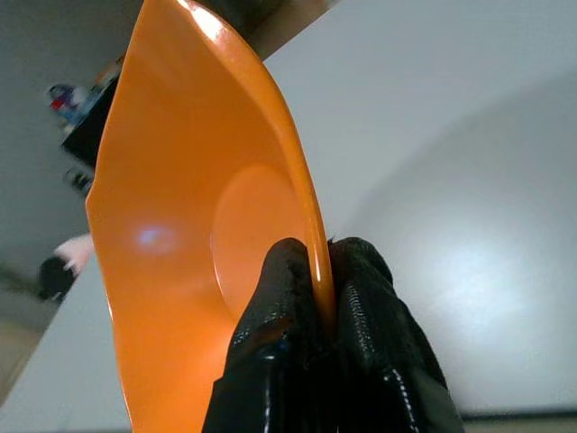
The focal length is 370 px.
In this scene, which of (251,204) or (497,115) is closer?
(251,204)

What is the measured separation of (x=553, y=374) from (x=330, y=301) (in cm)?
12.9

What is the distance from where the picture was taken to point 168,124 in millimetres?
159

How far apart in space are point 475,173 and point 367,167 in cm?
9.5

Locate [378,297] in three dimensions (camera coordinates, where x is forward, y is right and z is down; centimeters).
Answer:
(6.7, 1.6, 1.5)

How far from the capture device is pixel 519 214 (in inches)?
7.74

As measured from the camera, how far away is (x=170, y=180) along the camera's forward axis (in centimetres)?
18.3

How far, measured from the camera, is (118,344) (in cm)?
18.7

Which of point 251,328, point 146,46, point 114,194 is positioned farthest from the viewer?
point 114,194

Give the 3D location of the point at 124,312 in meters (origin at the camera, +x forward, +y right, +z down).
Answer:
(0.193, -0.087, 0.052)

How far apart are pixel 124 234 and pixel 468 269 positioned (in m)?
0.185

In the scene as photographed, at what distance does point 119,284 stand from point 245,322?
6.06 inches

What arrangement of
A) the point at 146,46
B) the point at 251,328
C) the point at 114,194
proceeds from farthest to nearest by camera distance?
1. the point at 114,194
2. the point at 146,46
3. the point at 251,328

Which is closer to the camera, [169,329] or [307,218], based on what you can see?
[307,218]

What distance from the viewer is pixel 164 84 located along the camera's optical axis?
0.454 feet

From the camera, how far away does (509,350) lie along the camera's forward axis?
16.0 centimetres

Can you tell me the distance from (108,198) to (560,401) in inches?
8.49

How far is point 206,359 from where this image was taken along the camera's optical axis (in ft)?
0.621

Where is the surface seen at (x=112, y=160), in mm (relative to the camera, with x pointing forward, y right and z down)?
(175, -84, -26)

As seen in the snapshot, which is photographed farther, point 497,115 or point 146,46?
point 497,115

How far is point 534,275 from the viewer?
6.81 inches

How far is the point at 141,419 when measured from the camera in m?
0.175

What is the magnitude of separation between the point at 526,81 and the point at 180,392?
0.291 m
